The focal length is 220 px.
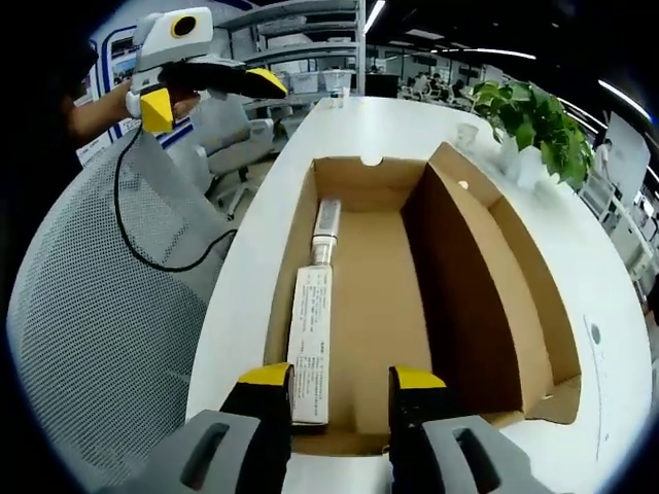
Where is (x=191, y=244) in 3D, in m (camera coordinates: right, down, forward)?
(-0.194, -0.026, 0.237)

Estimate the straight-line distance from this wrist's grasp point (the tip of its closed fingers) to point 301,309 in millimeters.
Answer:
51

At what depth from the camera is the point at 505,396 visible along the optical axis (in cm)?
9.1

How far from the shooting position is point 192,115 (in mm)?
1135

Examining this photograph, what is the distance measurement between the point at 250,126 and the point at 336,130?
1.304 metres

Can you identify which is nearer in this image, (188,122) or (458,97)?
(188,122)

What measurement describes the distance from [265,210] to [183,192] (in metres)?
0.137

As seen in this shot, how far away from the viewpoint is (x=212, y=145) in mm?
1386

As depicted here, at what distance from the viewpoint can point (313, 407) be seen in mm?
109

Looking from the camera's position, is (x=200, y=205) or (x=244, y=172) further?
(x=244, y=172)

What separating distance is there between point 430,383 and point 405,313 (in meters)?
0.134

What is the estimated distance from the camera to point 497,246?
208 millimetres

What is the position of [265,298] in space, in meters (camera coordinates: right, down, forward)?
(-0.082, 0.038, 0.229)

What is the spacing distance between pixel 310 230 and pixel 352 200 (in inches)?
3.47

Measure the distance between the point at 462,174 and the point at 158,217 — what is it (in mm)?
409

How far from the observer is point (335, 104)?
0.833 m

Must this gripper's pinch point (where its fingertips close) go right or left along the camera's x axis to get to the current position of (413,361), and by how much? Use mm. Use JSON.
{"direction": "right", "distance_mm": 57}

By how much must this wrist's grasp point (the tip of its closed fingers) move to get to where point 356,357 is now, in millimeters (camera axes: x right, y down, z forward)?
(5, 30, 59)

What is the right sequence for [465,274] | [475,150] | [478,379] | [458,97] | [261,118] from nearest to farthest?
1. [478,379]
2. [465,274]
3. [475,150]
4. [261,118]
5. [458,97]

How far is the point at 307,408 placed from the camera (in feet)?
0.353

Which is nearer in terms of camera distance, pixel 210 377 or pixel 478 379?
pixel 478 379

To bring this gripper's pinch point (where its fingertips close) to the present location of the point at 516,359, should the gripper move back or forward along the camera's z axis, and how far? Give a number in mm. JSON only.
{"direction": "back", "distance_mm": 34}

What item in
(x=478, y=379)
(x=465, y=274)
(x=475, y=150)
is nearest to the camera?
(x=478, y=379)

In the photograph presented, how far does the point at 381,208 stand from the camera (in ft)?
1.006

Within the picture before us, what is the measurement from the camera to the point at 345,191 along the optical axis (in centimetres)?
28.7

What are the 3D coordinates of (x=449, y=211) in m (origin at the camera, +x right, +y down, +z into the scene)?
(0.113, -0.054, 0.199)

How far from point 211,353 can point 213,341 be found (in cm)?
1.4
